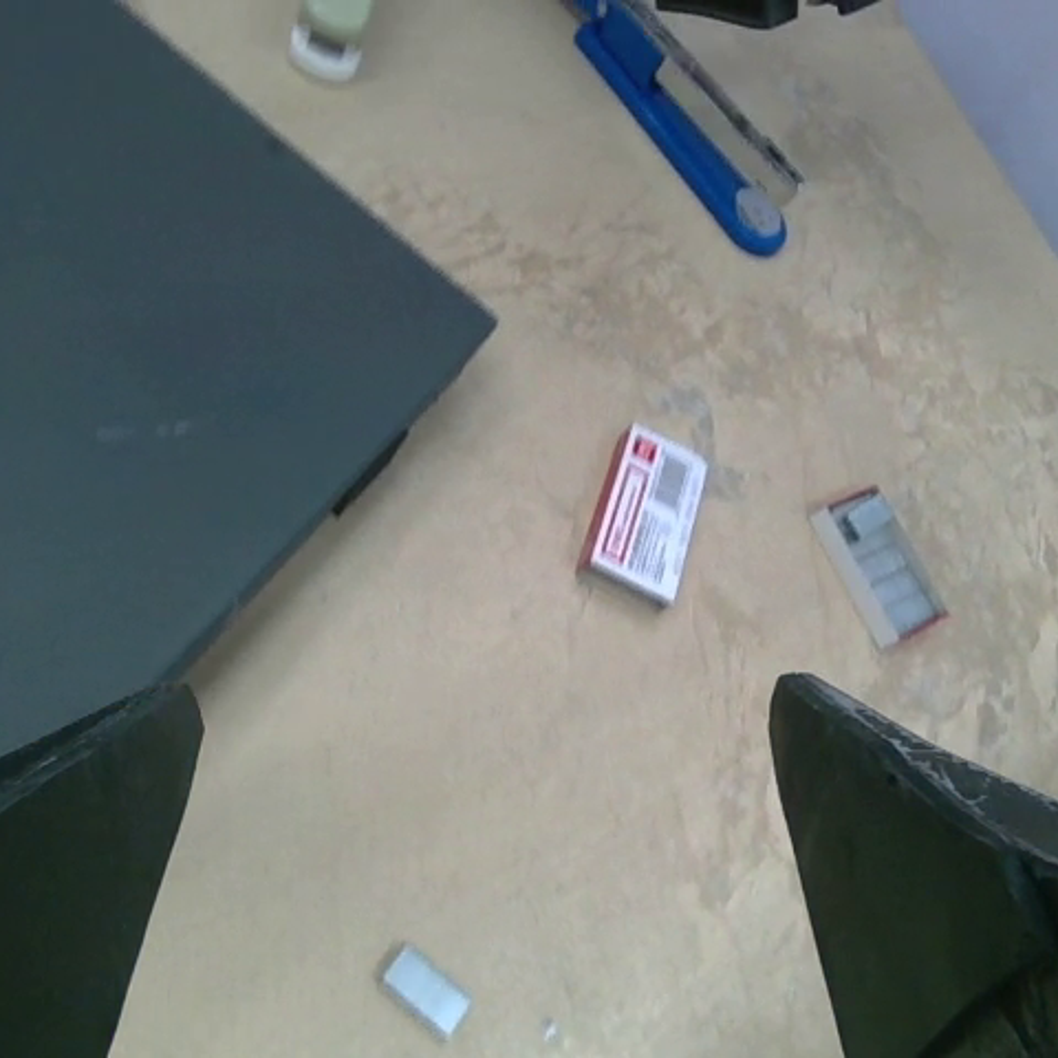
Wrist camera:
**Let's figure out how wide the small red-and-white box is.
a: 12 millimeters
b: 22 millimeters
c: 40 millimeters**
c: 40 millimeters

